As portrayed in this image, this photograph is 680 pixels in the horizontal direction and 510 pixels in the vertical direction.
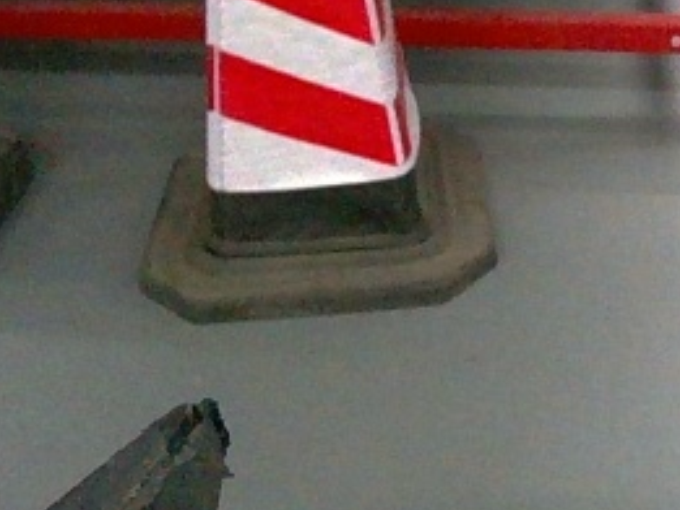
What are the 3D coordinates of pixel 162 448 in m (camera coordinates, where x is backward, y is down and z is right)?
(-0.094, 0.016, -0.015)

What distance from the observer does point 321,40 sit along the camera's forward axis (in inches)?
40.28

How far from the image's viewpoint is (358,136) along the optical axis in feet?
3.50

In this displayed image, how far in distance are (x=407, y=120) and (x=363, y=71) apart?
104 mm

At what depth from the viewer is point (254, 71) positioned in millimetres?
1039

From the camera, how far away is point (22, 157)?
1.35 meters

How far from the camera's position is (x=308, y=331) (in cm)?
106.3

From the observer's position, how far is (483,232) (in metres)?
1.13

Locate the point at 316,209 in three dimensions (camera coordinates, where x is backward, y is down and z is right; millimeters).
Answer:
(-1105, -47, -22)

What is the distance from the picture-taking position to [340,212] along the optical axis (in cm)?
110.7

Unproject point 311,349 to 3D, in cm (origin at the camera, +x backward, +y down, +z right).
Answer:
(-103.8, 9.1, -2.5)

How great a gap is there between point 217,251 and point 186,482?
3.414 feet

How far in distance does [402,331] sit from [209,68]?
318 millimetres

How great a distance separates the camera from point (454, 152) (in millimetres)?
1271

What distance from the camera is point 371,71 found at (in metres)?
1.04

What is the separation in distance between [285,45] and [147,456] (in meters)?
0.96

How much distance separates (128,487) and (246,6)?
3.144 feet
